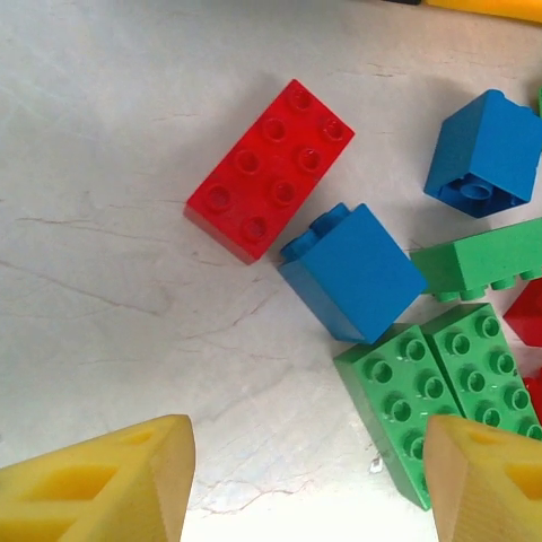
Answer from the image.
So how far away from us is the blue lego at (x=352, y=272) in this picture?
151 mm.
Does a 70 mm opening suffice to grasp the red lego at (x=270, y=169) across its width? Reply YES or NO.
YES.
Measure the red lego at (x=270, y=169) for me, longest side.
65 mm.
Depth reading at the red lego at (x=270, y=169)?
157 mm.
